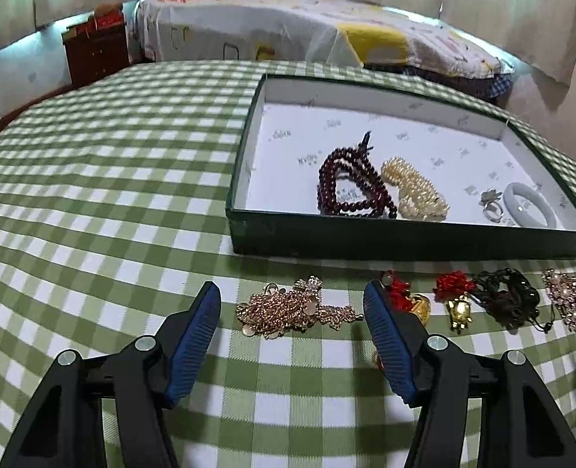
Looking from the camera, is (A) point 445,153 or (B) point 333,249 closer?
(B) point 333,249

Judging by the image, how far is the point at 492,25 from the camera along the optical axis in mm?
933

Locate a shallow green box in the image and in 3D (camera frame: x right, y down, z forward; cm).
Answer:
[408, 241], at (6.5, 0.5, 14.6)

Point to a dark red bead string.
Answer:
(351,188)

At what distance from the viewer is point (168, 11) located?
996 millimetres

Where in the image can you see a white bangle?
(531, 204)

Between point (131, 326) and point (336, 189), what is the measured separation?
0.155 m

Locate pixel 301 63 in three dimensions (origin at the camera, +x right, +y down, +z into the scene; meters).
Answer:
(0.021, -0.285, 0.418)

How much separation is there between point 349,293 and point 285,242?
0.043 m

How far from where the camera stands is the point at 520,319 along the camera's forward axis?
0.125m

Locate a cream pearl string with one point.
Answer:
(415,189)

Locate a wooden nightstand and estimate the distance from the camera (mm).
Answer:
(95,51), 1270 mm

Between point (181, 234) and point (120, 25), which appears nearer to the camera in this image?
point (181, 234)

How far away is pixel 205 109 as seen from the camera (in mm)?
272

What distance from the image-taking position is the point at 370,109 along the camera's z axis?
0.288 meters

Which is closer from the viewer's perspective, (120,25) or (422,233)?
(422,233)

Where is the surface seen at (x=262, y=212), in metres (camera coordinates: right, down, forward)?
(-0.012, -0.010, 0.130)

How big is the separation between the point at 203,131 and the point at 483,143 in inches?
12.83

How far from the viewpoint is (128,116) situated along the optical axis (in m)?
0.261

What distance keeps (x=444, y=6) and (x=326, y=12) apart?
1.295m

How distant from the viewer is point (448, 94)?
1.486 feet

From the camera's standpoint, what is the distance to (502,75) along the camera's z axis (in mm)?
994

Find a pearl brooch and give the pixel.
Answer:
(566, 294)
